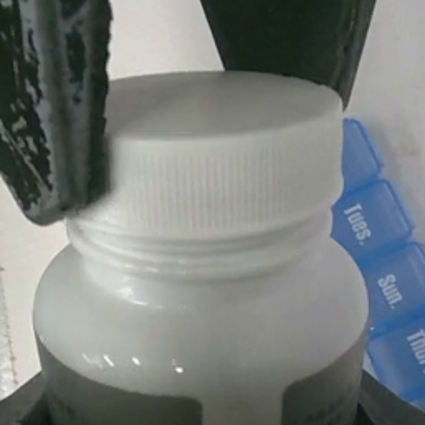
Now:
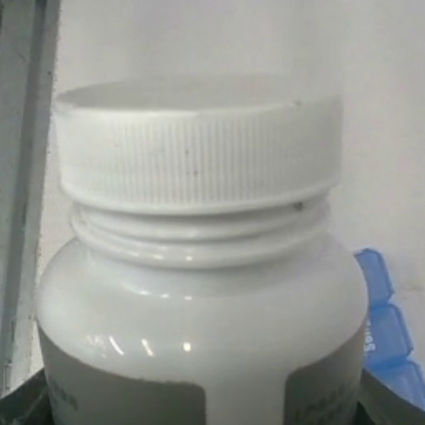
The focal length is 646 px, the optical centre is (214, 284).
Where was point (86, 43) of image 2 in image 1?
out of view
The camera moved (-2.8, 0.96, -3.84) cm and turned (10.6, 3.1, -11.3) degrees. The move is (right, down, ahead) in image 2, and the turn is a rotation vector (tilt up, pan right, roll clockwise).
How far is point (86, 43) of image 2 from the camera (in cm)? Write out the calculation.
In image 1: out of view, so can't triangulate
Depth ≈ 40.2 cm
